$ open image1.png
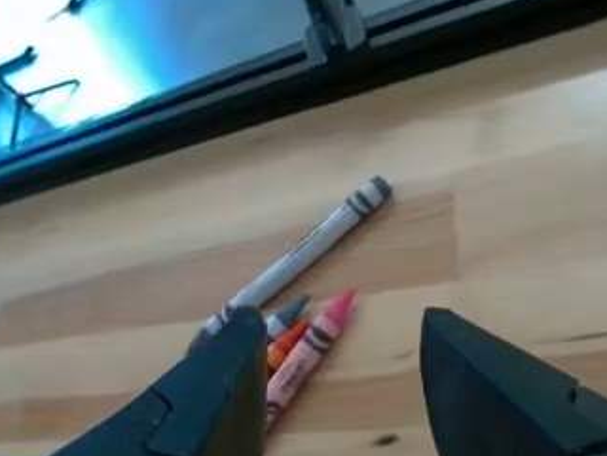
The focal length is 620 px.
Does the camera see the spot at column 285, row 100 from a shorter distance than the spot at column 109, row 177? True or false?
true
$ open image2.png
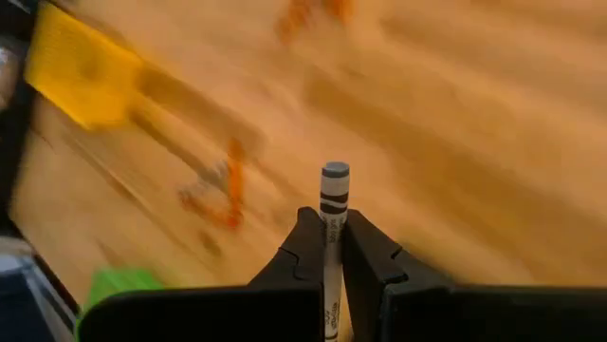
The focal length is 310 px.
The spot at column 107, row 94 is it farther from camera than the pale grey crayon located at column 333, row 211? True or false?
true
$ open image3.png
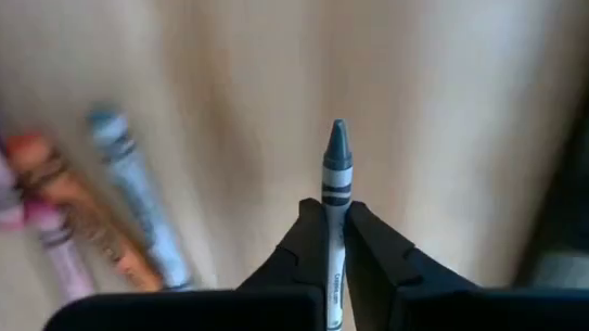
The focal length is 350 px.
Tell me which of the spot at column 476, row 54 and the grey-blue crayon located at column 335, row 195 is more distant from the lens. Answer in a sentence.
Between the spot at column 476, row 54 and the grey-blue crayon located at column 335, row 195, the more distant from the lens is the spot at column 476, row 54.
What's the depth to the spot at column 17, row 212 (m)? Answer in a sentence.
Relative to the camera, the spot at column 17, row 212 sits at a depth of 0.118 m.
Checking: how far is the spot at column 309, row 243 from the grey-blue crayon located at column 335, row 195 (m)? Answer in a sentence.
The spot at column 309, row 243 and the grey-blue crayon located at column 335, row 195 are 0.024 m apart.
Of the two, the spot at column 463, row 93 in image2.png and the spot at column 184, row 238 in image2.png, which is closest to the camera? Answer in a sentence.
Of the spot at column 463, row 93 in image2.png and the spot at column 184, row 238 in image2.png, the shallower in depth is the spot at column 463, row 93 in image2.png.
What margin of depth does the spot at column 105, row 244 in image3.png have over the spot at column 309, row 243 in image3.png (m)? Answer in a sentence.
The extra depth of the spot at column 105, row 244 in image3.png over the spot at column 309, row 243 in image3.png is 0.054 m.
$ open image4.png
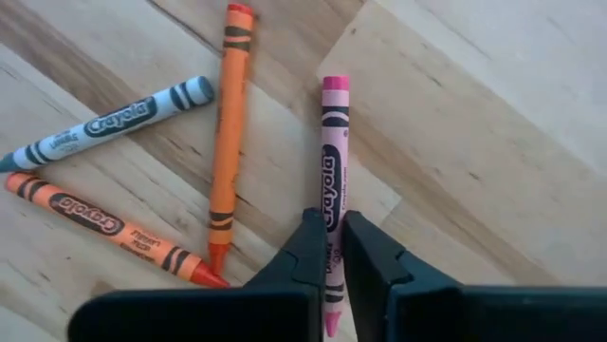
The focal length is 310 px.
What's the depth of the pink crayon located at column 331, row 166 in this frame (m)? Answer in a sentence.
The camera's distance to the pink crayon located at column 331, row 166 comes out to 0.096 m.
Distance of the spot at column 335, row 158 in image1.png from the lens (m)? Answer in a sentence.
In camera coordinates, the spot at column 335, row 158 in image1.png has a depth of 0.246 m.
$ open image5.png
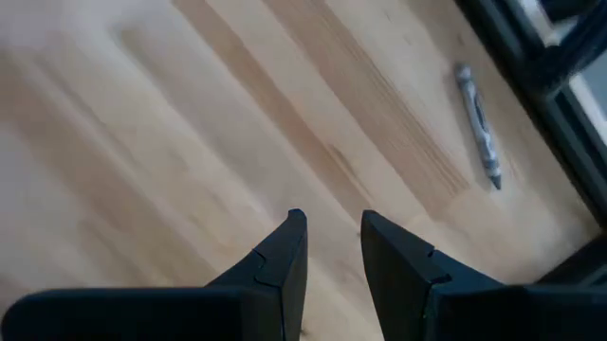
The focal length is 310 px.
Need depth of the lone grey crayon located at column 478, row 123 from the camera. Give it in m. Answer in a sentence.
Looking through the camera, the lone grey crayon located at column 478, row 123 is about 0.213 m away.
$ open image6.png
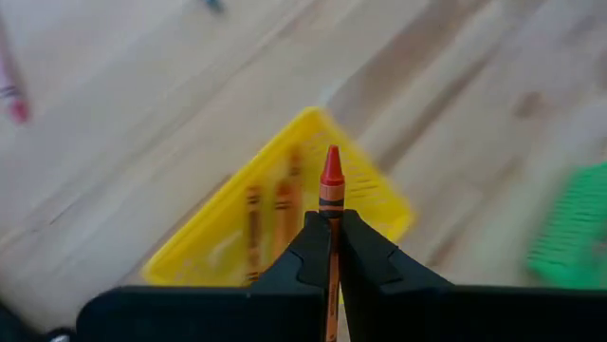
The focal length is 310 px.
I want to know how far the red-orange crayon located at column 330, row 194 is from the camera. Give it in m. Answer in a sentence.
The red-orange crayon located at column 330, row 194 sits 0.094 m from the camera.
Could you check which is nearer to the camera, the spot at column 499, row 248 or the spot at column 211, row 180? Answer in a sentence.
When the spot at column 499, row 248 and the spot at column 211, row 180 are compared by distance to the camera, the closer is the spot at column 211, row 180.
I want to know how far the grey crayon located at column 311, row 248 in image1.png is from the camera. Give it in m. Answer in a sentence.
The range from the camera to the grey crayon located at column 311, row 248 in image1.png is 0.217 m.
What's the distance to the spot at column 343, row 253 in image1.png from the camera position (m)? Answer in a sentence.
Along the camera's viewing axis, the spot at column 343, row 253 in image1.png is 0.217 m out.
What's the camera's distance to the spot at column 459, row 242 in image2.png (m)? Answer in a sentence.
From the lens, the spot at column 459, row 242 in image2.png is about 0.255 m away.
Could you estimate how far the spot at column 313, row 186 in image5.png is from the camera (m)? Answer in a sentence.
Relative to the camera, the spot at column 313, row 186 in image5.png sits at a depth of 0.216 m.
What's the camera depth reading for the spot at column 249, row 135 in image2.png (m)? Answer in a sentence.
The image puts the spot at column 249, row 135 in image2.png at a depth of 0.344 m.
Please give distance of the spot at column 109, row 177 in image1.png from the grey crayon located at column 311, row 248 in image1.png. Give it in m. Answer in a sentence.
A string stretched from the spot at column 109, row 177 in image1.png to the grey crayon located at column 311, row 248 in image1.png would measure 0.150 m.
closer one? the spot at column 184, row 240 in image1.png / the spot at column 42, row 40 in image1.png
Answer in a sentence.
Of the spot at column 42, row 40 in image1.png and the spot at column 184, row 240 in image1.png, the one nearer the lens is the spot at column 184, row 240 in image1.png.
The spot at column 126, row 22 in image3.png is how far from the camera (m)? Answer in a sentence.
Relative to the camera, the spot at column 126, row 22 in image3.png sits at a depth of 0.097 m.
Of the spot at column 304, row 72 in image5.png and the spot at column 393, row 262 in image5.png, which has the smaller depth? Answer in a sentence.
Of the spot at column 304, row 72 in image5.png and the spot at column 393, row 262 in image5.png, the lower depth value goes to the spot at column 393, row 262 in image5.png.
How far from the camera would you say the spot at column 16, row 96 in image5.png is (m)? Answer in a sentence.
The image puts the spot at column 16, row 96 in image5.png at a depth of 0.195 m.
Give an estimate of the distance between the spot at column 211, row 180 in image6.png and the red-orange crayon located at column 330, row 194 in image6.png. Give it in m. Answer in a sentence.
Measured in 3D, the distance from the spot at column 211, row 180 in image6.png to the red-orange crayon located at column 330, row 194 in image6.png is 0.175 m.
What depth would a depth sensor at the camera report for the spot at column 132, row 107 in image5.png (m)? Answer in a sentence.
Looking through the camera, the spot at column 132, row 107 in image5.png is about 0.200 m away.
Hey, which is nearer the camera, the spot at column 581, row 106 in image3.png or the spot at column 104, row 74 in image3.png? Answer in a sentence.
Checking the spot at column 581, row 106 in image3.png against the spot at column 104, row 74 in image3.png, the one with less depth is the spot at column 104, row 74 in image3.png.
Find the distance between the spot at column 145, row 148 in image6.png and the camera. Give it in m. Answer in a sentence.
The spot at column 145, row 148 in image6.png lies at roughly 0.236 m from the camera.
